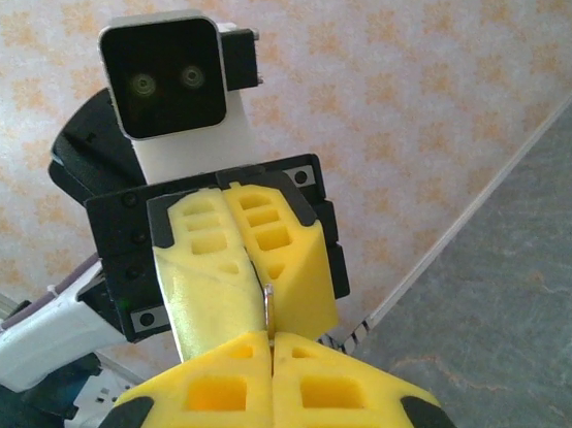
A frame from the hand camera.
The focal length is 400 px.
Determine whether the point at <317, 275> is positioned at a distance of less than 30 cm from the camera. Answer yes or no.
Yes

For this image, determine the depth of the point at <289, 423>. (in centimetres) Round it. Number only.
6

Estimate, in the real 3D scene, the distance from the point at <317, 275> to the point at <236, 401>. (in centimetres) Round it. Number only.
5

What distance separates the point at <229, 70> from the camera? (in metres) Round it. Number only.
0.16

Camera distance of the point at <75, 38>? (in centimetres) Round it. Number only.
60

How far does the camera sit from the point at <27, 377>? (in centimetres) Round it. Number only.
37

